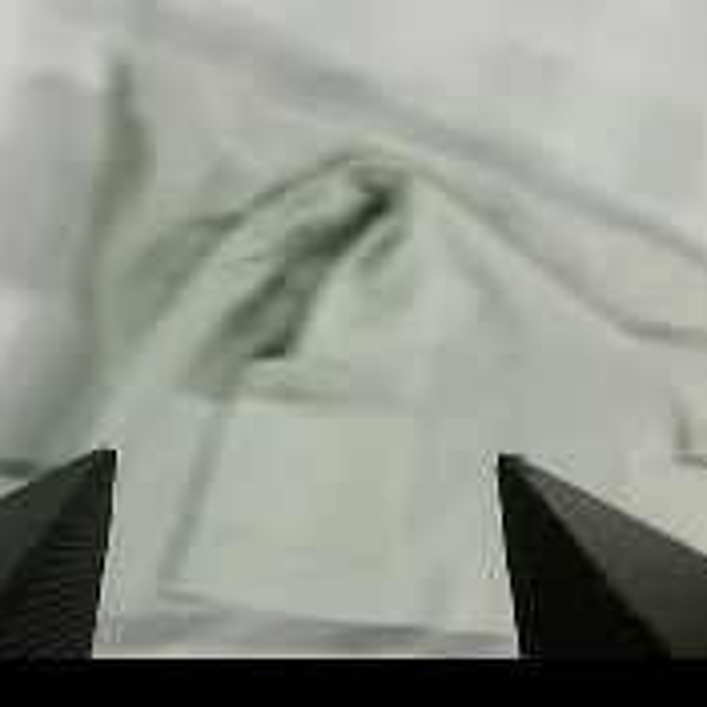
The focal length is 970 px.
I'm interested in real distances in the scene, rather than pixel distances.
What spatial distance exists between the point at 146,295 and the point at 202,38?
0.085m

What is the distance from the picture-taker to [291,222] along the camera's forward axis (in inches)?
13.01

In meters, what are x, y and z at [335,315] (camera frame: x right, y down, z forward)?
(-0.006, -0.014, 0.345)

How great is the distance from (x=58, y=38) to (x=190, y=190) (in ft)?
0.201

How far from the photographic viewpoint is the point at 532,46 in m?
0.362

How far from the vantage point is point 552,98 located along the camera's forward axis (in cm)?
37.0

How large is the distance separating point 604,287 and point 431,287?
0.082 meters

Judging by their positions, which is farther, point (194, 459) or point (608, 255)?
point (608, 255)

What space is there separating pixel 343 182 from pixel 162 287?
0.241 ft

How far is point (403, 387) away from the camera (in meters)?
0.363

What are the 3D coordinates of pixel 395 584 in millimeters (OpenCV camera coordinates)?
(16, 90, 377)

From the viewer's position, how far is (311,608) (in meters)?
0.362

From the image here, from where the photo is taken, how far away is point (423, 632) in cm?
38.7

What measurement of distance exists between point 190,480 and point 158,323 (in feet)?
0.185

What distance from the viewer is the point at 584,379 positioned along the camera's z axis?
0.402 meters

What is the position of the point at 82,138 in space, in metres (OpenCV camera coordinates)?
(-0.084, -0.067, 0.294)

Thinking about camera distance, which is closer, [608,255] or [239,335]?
[239,335]

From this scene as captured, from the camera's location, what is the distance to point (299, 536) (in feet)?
1.162

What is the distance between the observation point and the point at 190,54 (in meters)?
0.305

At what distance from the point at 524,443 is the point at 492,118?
0.426 ft
